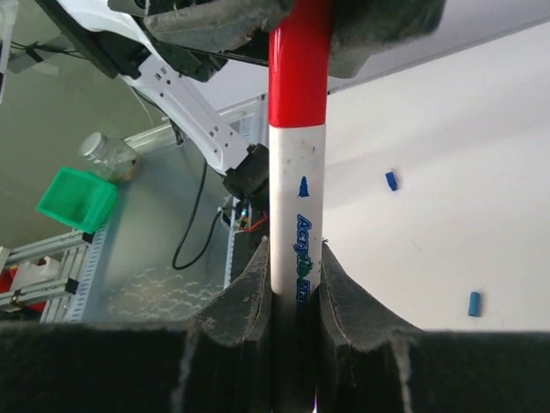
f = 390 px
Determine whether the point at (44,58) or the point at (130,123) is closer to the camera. point at (44,58)
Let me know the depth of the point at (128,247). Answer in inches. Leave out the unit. 33.2
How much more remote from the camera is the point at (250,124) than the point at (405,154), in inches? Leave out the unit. 8.9
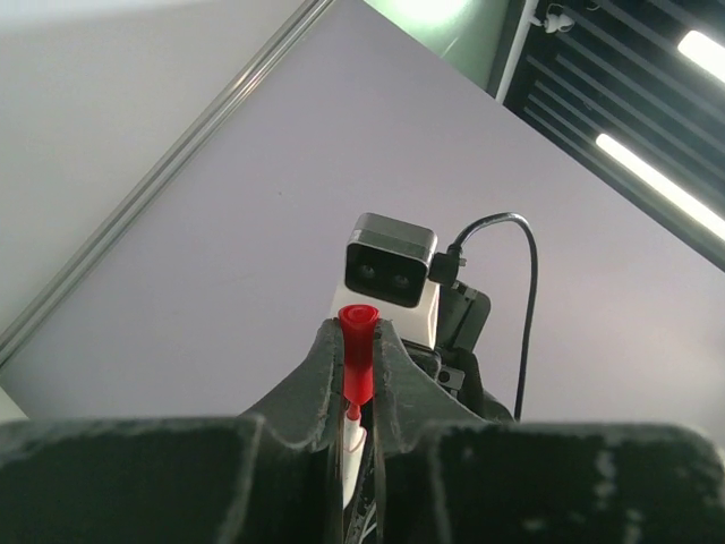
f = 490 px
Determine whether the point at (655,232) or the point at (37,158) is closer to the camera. point at (37,158)
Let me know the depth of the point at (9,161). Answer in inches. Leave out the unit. 25.1
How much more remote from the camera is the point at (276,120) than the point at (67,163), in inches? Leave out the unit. 6.7
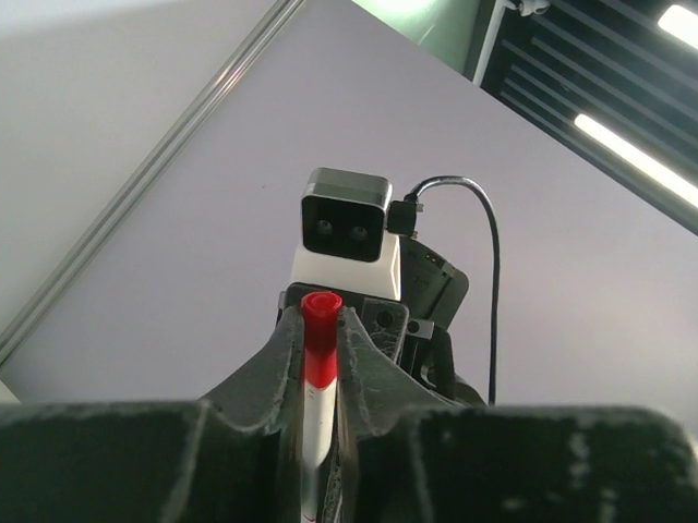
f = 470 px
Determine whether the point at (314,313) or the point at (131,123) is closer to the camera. point at (314,313)
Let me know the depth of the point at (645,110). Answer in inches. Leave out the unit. 87.0
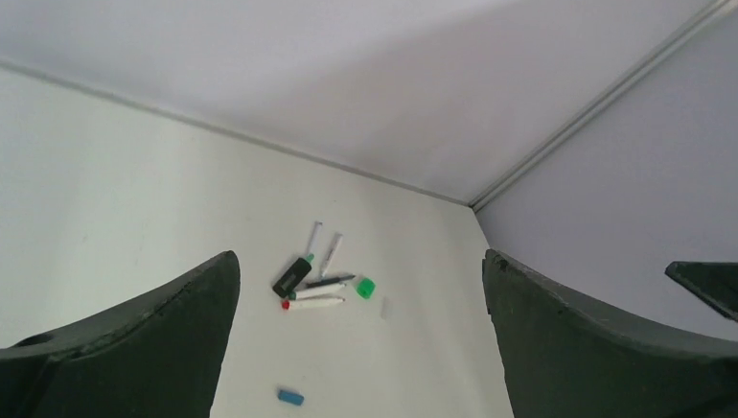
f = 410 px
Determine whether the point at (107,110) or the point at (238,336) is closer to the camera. point at (238,336)
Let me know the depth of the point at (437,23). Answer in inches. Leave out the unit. 26.8
